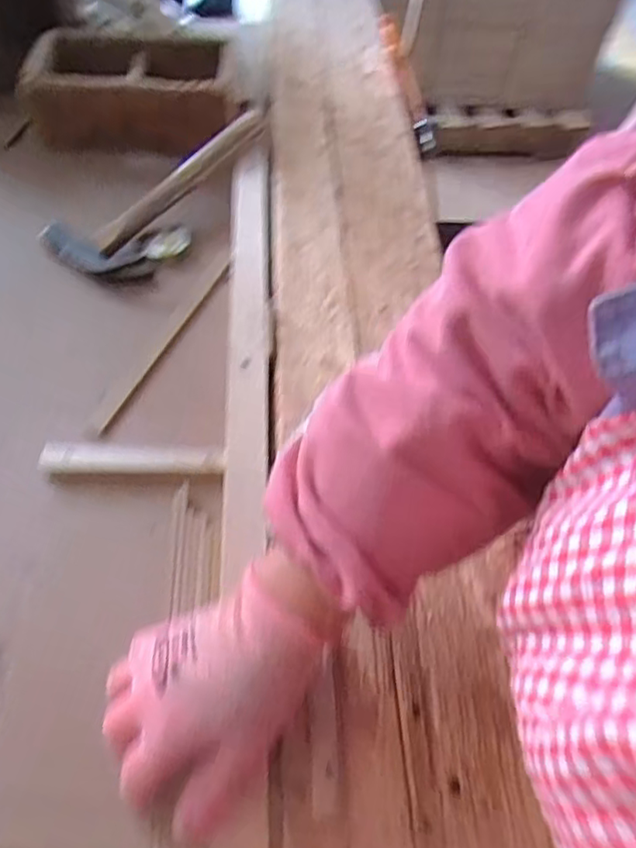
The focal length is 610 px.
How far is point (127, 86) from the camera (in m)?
0.721
